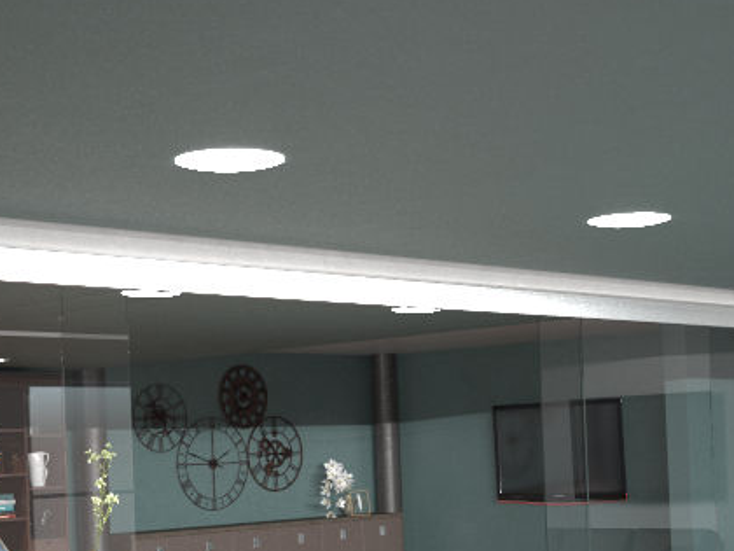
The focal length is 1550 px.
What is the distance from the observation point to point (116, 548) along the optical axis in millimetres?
4531

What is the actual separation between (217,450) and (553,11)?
33.9 ft

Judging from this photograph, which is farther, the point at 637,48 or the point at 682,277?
the point at 682,277

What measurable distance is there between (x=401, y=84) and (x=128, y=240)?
1873mm

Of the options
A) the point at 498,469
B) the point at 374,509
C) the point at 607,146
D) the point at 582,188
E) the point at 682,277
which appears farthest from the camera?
the point at 374,509

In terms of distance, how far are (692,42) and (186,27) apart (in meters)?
0.85

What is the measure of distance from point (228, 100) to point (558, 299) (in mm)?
3423

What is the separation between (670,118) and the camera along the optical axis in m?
3.24

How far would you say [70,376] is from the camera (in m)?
4.49

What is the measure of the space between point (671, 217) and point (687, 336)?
7.65ft

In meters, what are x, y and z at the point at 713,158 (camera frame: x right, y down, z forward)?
(0.83, -0.28, 3.71)

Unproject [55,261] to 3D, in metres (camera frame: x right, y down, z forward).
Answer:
(-0.89, -0.04, 4.46)

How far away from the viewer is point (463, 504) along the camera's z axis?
13.3 m

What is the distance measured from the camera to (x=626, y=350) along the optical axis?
6.54 m

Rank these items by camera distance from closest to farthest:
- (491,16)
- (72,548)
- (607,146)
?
(491,16) → (607,146) → (72,548)

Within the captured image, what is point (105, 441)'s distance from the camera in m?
4.55

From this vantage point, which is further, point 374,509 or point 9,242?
point 374,509

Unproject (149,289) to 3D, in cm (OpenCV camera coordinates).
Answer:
(-65, 4, 470)

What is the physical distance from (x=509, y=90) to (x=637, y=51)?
32 cm

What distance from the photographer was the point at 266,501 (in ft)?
42.0

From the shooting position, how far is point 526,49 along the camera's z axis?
8.70 feet

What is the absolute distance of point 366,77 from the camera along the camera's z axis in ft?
9.22

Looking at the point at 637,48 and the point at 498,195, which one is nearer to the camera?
the point at 637,48
